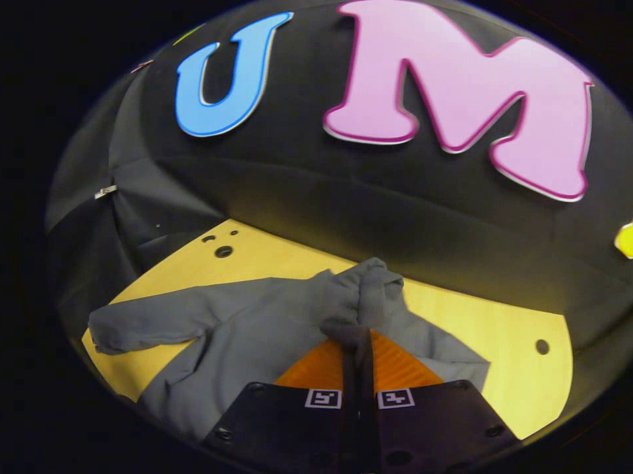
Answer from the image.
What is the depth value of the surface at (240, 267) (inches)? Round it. 20 inches.
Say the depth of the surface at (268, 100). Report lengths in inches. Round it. 10 inches.
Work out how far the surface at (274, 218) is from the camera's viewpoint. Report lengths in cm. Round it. 51 centimetres.
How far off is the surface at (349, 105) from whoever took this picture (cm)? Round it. 22 centimetres.
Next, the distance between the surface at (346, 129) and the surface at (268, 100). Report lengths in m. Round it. 0.15 metres.
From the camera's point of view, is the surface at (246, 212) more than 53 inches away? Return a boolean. False
